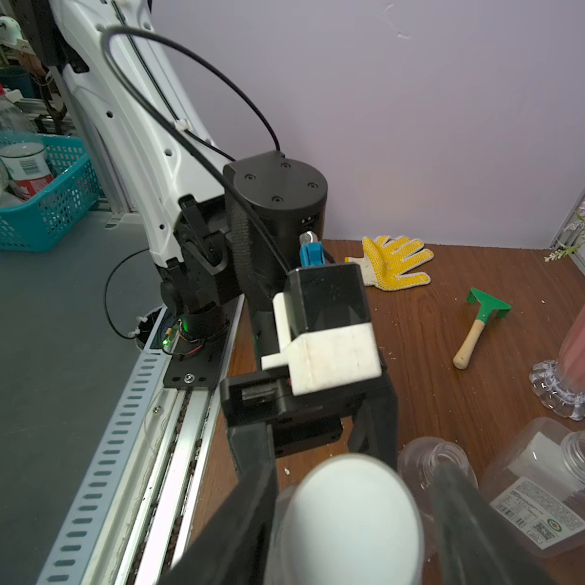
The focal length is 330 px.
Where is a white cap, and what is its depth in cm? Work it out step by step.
Pixel: (351, 537)
Opposite edges: (283, 519), (419, 519)
Apparent size = 419 - 283 = 136 px
Real size ≈ 3.7 cm
Depth = focal length * real size / apparent size = 330 * 3.7 / 136 = 9.0 cm
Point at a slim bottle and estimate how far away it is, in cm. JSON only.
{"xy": [16, 141], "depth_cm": 59.9}
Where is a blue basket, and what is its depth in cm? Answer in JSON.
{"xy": [29, 226], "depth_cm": 58.4}
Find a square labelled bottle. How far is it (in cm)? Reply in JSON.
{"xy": [555, 484], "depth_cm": 29.0}
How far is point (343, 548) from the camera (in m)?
0.08
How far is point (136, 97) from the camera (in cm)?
24.4
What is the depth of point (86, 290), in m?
0.57
